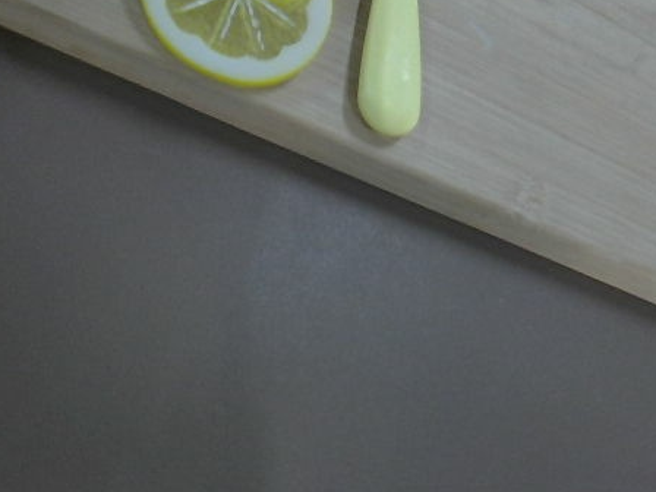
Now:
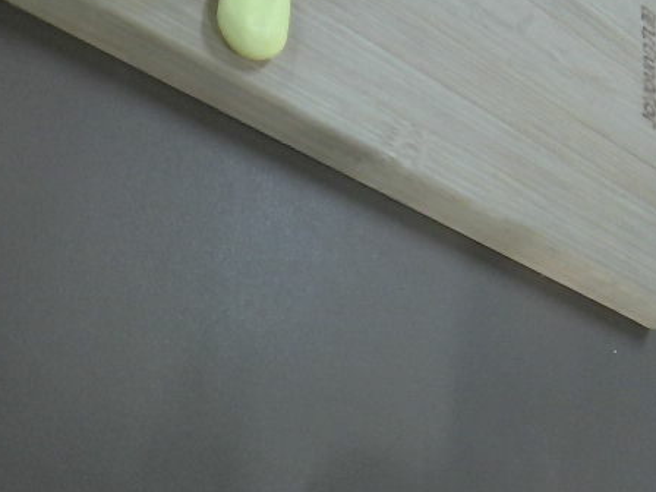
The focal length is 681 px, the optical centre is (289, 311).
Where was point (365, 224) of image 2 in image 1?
[490, 272]
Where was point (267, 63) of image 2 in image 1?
[401, 137]
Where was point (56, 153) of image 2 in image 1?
[224, 232]
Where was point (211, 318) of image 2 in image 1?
[360, 371]
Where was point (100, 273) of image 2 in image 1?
[266, 337]
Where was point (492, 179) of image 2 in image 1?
[611, 223]
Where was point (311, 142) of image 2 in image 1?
[440, 203]
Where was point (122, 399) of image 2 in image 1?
[290, 447]
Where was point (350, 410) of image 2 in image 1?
[485, 449]
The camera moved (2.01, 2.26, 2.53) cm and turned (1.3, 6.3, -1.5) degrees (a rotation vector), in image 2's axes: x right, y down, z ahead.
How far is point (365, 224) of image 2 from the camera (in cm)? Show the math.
In image 1: (490, 272)
Lens distortion: small
Without the rotation = (490, 272) rotated by (-1.3, -6.3, 1.5) degrees = (411, 292)
Shift in y = 292 − 224 = 68 px
Pixels from centre = 292 − 311 = -19 px
Depth = (focal length × move down − pixels from centre × move ahead) ÷ shift = (681 × 2.26 − (-19) × 2.53) ÷ 68 = (1539.06 − (-48.07)) ÷ 68 = 1587.13 ÷ 68 = 23.3 cm
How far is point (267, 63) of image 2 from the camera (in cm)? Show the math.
In image 1: (401, 137)
Lens distortion: small
Without the rotation = (401, 137) rotated by (-1.3, -6.3, 1.5) degrees = (329, 157)
Shift in y = 157 − 63 = 94 px
Pixels from centre = 157 − 311 = -154 px
Depth = (focal length × move down − pixels from centre × move ahead) ÷ shift = (681 × 2.26 − (-154) × 2.53) ÷ 94 = (1539.06 − (-389.62)) ÷ 94 = 1928.68 ÷ 94 = 20.5 cm
